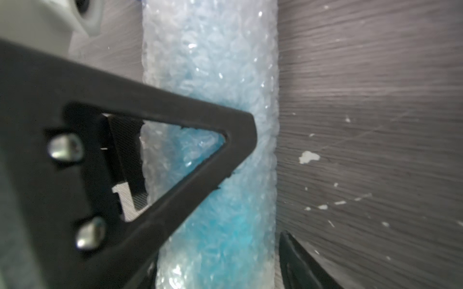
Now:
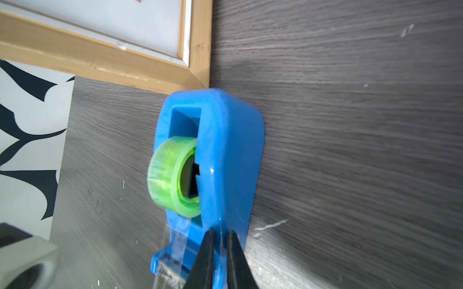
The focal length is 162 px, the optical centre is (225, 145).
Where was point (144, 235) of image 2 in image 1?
[112, 40]
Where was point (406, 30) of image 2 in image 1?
out of view
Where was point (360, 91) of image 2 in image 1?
out of view
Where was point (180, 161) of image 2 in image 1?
out of view
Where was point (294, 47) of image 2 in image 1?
out of view
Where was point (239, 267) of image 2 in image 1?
on the gripper
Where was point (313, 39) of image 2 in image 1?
out of view
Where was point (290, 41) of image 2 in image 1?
out of view
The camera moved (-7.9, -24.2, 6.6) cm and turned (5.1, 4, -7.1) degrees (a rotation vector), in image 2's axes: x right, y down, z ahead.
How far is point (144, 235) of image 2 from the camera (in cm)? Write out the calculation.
In image 1: (112, 40)
Lens distortion: small, but non-square pixels can throw off triangulation
Depth by eye ≈ 18.1 cm
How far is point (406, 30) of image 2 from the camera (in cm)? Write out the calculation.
In image 1: out of view, so can't triangulate
Depth by eye ≈ 8.0 cm
